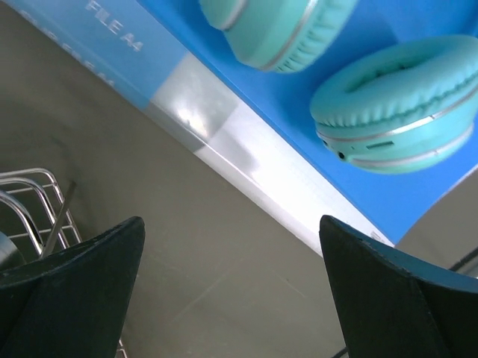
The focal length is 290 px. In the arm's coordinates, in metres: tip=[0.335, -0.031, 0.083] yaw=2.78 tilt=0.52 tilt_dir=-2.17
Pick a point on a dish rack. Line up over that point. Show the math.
Dish rack: at (30, 192)
Where the gripper would land: (221, 177)
Offset right in the image: about -0.128 m
Offset up in the image: about -0.004 m
Image right, in the arm's axes = (cos(yaw), sin(yaw)) = (cos(2.78), sin(2.78)) = (-0.935, 0.354)
Image up, in the arm's axes = (-sin(yaw), cos(yaw)) = (-0.354, -0.935)
Move = offset right * image right + offset up * image up = -0.128 * (-0.935, 0.354) + (-0.004) * (-0.354, -0.935) = (0.121, -0.042) m
New position = tip + move = (0.335, -0.031) + (0.121, -0.042) = (0.456, -0.073) m
Length of the move = sqrt(0.121^2 + (-0.042)^2) = 0.128 m
Lined up before the move (within 0.02 m)? 0.128 >= 0.02, so no
